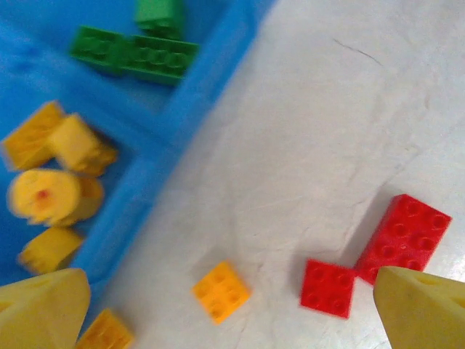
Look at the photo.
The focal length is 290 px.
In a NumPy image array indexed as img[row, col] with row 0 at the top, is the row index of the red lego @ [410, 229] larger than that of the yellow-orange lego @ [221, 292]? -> No
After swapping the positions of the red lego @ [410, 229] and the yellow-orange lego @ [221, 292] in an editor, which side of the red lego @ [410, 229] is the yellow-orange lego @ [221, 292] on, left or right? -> Right
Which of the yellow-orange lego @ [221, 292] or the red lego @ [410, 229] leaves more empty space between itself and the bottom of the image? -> The red lego
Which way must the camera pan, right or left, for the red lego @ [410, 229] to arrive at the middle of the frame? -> Right
